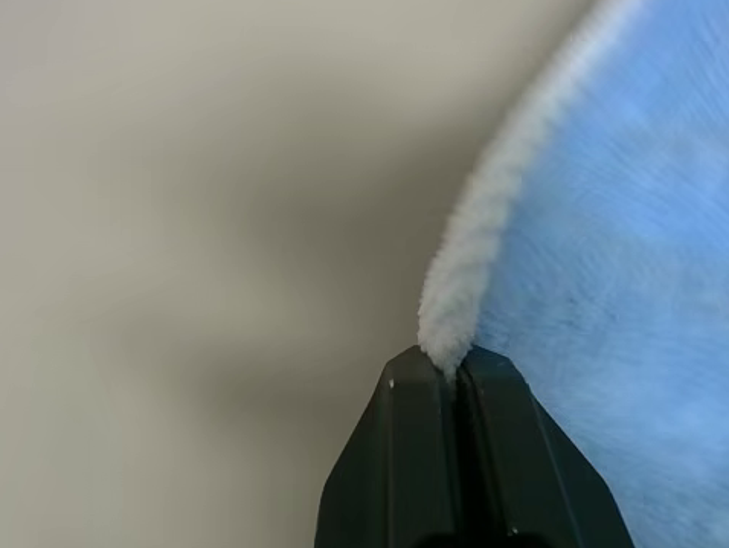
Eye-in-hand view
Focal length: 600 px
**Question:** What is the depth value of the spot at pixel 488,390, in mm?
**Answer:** 74 mm.

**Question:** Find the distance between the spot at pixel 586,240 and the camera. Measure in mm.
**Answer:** 97 mm.

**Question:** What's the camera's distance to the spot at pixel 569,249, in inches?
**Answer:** 3.8 in.

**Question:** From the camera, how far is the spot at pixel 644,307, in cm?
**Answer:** 9.6 cm.

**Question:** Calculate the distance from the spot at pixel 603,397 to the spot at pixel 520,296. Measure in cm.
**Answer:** 2.1 cm.

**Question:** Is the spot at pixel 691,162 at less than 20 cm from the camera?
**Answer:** Yes.

